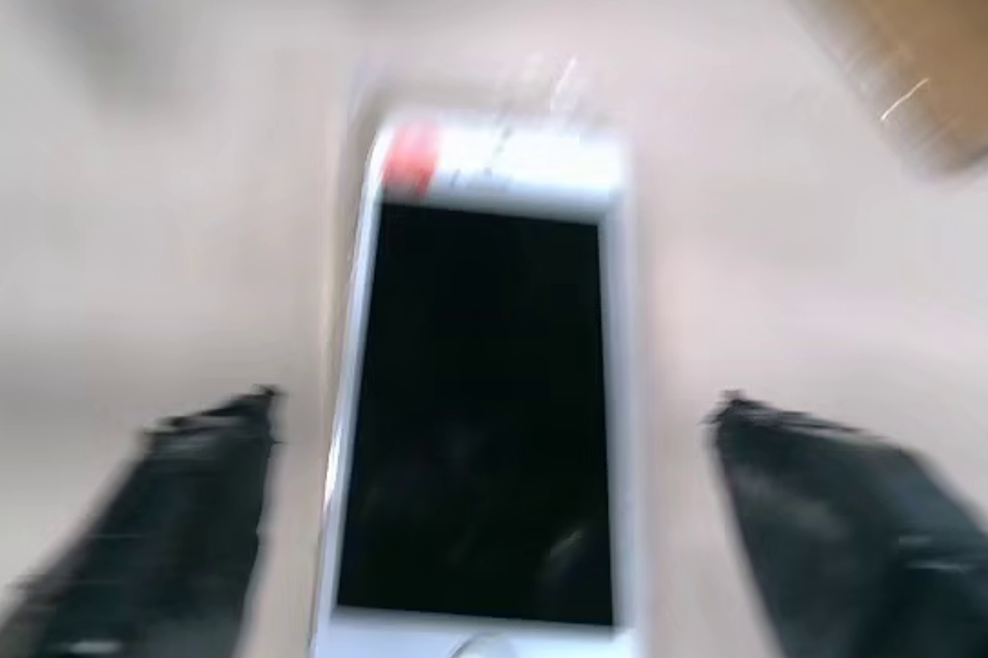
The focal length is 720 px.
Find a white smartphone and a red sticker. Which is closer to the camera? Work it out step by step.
White smartphone: pixel (480, 578), depth: about 13.7 cm
Red sticker: pixel (411, 162), depth: about 16.6 cm
Depths: 13.7 < 16.6
Answer: white smartphone
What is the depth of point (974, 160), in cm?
18.5
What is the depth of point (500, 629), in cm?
13.5
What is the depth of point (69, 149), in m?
0.163
